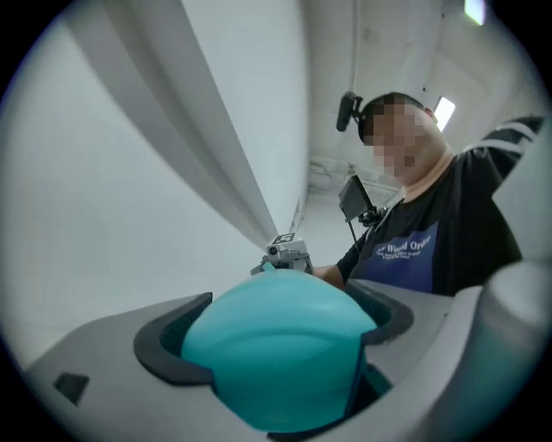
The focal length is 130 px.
camera-to-spot at (292, 212) distance: 1.7 metres.
farther of the spot at (236, 203) and the spot at (311, 255): The spot at (311, 255).
distance camera to the spot at (319, 243): 2.5 metres.
depth reading for the spot at (344, 166): 2.1 metres.
additional distance the spot at (281, 182) beyond the spot at (216, 181): 0.4 metres.
true distance the spot at (344, 166) to the spot at (292, 212): 1.4 metres.
